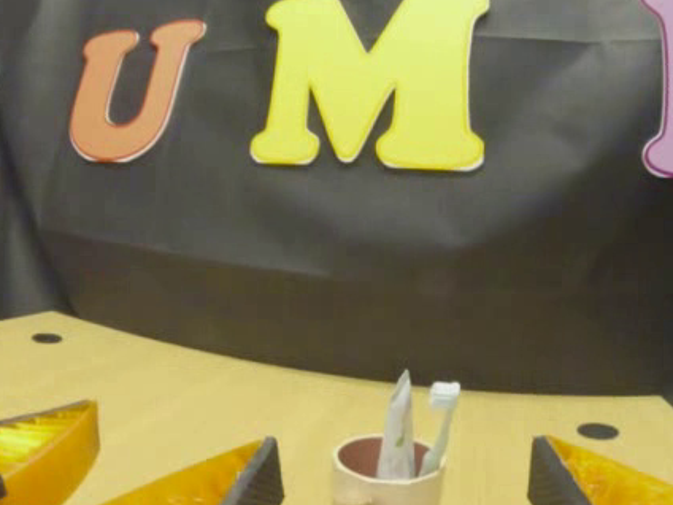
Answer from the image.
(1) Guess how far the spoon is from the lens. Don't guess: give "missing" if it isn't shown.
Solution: missing
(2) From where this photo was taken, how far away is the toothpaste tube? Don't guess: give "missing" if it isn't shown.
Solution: About 309 mm
